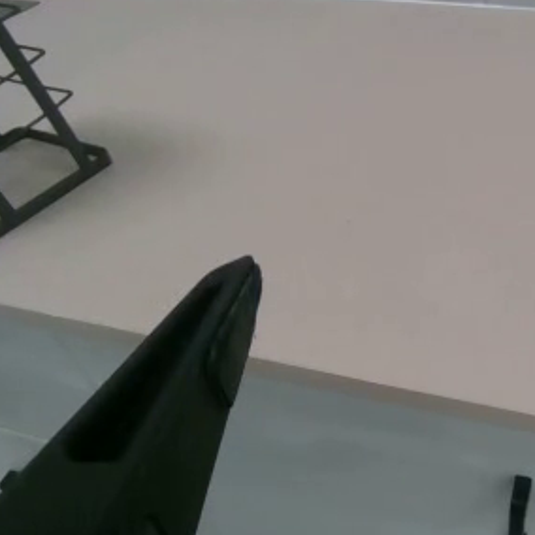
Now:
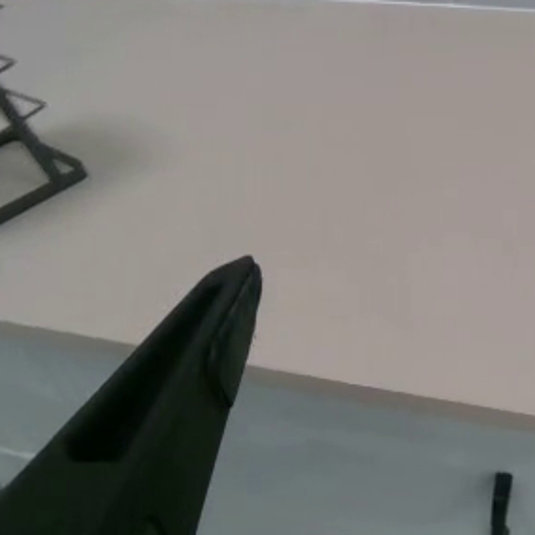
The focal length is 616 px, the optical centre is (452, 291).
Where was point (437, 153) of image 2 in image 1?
[463, 152]
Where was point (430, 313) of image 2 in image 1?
[451, 312]
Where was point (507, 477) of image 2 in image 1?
[526, 481]
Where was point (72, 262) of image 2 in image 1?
[100, 254]
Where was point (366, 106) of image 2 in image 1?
[392, 104]
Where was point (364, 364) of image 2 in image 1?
[383, 361]
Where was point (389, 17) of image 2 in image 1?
[417, 16]
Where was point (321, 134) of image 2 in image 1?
[347, 131]
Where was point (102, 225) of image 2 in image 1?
[130, 217]
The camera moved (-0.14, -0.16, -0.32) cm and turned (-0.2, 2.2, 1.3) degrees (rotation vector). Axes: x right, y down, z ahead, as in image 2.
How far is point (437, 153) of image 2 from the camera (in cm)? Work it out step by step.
Same point in image 1: (463, 152)
Lens distortion: small
With the camera's turn undone = (463, 152) rotated by (0.2, -2.2, -1.3) degrees = (436, 150)
Parallax in y = 150 − 153 = -3 px, too small to triangulate
Depth ≈ 45.6 cm
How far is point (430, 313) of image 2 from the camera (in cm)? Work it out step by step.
Same point in image 1: (451, 312)
Lens distortion: small
With the camera's turn undone = (451, 312) rotated by (0.2, -2.2, -1.3) degrees = (428, 310)
Parallax in y = 310 − 313 = -3 px, too small to triangulate
Depth ≈ 35.7 cm
